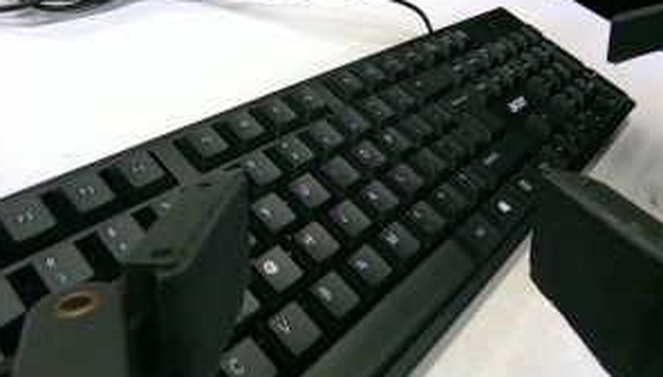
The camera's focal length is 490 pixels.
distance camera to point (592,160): 11.9 inches
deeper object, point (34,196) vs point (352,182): point (352,182)
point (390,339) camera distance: 6.5 inches
